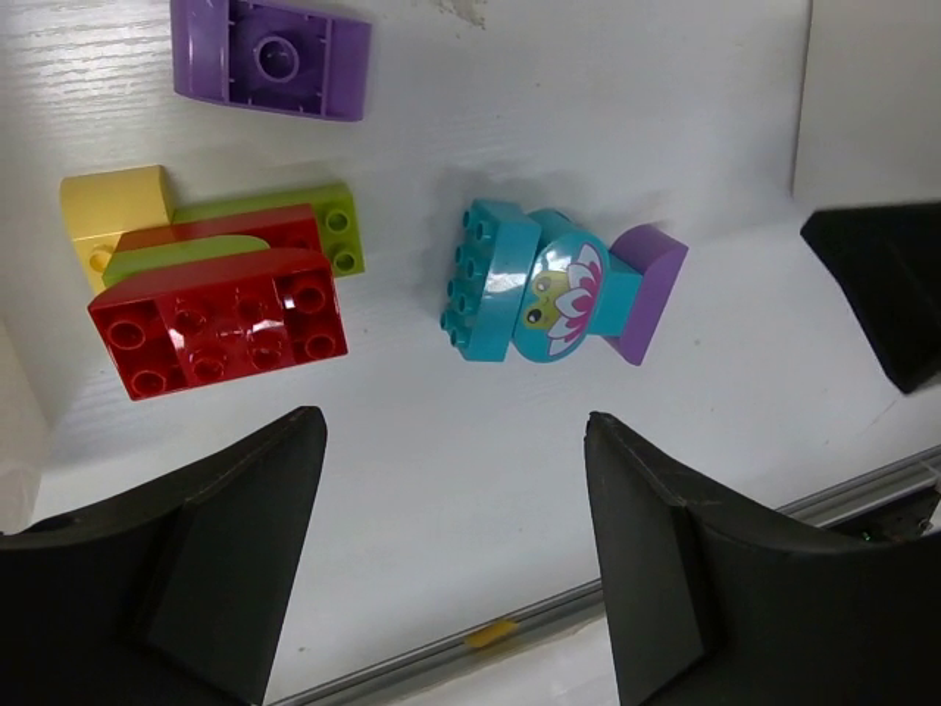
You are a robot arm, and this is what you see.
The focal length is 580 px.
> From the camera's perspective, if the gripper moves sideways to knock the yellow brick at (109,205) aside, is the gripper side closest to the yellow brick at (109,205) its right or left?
left
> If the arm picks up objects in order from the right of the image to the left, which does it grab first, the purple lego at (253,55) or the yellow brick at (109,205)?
the purple lego
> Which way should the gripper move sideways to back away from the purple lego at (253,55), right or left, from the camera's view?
right
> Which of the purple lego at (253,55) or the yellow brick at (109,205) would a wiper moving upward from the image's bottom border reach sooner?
the yellow brick
